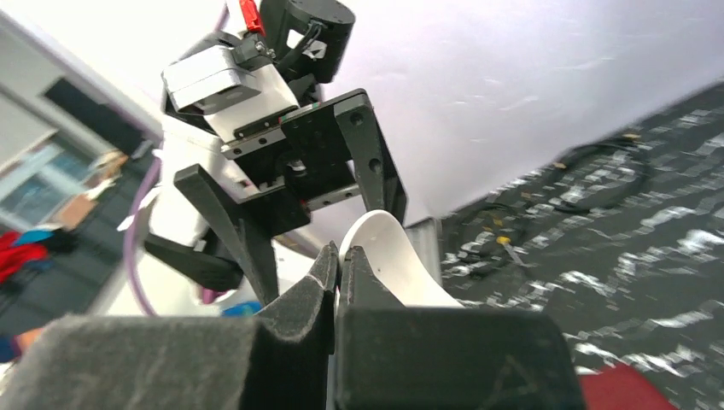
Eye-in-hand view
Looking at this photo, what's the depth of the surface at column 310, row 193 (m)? 0.301 meters
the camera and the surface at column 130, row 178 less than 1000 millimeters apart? no
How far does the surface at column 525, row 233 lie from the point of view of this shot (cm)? 63.6 centimeters
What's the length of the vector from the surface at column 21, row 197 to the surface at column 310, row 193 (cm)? 269.5 centimeters
